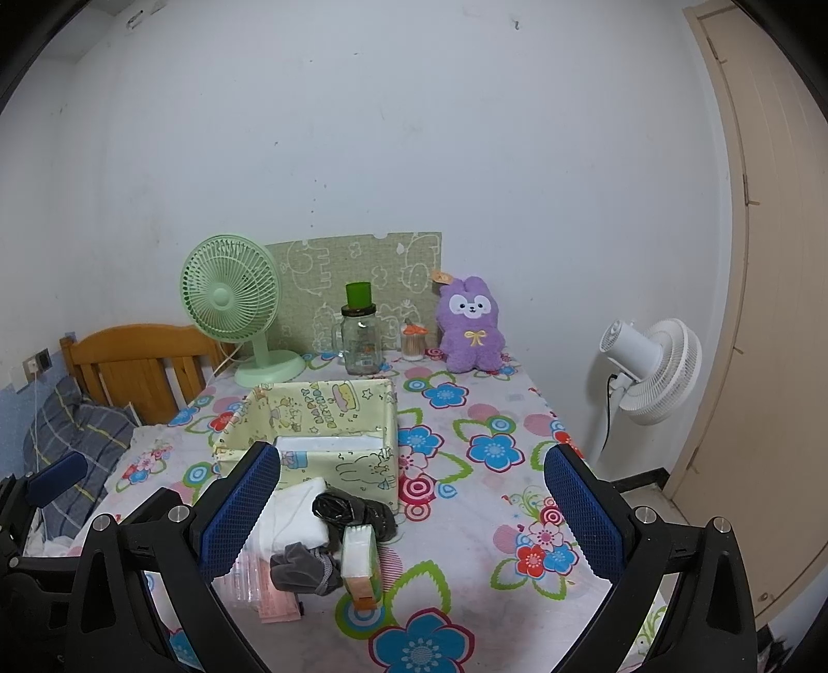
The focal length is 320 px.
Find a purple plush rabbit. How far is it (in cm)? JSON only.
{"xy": [471, 326], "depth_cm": 64.6}
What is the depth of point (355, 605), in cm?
21.0
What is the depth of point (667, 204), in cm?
64.2
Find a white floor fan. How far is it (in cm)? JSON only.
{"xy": [652, 368], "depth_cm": 61.0}
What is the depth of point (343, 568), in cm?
19.5
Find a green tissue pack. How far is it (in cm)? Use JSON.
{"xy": [360, 562], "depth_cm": 20.1}
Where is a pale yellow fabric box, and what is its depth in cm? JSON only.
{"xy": [321, 414], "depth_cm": 43.1}
